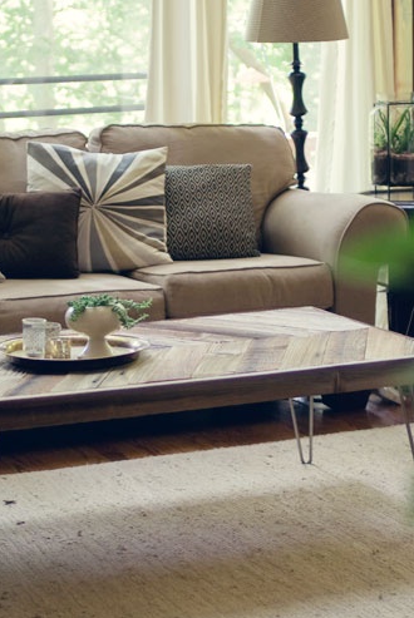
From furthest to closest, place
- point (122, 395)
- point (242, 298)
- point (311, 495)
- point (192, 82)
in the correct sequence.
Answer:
1. point (192, 82)
2. point (242, 298)
3. point (311, 495)
4. point (122, 395)

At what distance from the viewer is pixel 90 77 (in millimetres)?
5018

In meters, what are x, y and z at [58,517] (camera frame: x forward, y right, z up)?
(2.92, -0.35, -0.49)

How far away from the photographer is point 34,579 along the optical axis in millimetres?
2539

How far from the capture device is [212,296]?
375 cm

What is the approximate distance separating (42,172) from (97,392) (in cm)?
166

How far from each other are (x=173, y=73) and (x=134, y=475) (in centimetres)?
224

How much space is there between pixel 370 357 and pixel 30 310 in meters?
1.14

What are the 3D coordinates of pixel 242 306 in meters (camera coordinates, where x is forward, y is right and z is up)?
(3.78, 0.11, 0.01)

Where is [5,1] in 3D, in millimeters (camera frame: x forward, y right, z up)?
(4820, -785, 1198)

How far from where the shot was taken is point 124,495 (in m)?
3.08

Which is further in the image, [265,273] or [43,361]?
[265,273]

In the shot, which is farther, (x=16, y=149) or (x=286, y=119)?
(x=286, y=119)

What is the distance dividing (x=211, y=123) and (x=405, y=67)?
3.66ft

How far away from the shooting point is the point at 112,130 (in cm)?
428

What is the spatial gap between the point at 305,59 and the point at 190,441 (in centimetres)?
236

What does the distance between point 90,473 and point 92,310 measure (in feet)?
2.12

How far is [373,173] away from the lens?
4522 mm

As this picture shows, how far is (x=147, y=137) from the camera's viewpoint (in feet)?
14.1

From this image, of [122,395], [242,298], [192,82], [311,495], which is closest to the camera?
[122,395]

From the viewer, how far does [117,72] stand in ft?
16.6

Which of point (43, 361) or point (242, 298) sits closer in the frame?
point (43, 361)

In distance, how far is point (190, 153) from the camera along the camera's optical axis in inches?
170
